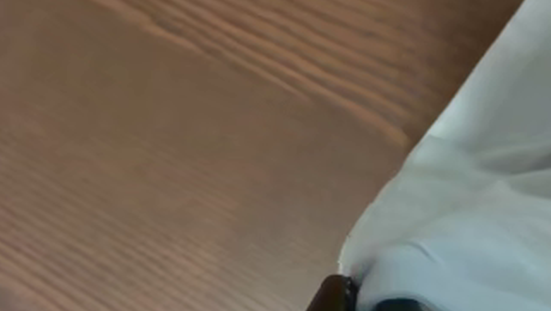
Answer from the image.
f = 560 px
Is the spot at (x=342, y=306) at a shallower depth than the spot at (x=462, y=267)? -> yes
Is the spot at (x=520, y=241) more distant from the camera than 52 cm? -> no
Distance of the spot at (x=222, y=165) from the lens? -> approximately 35.5 cm
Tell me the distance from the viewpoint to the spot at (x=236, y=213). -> approximately 34.8 cm
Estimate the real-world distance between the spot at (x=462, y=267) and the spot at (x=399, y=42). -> approximately 14.0 cm
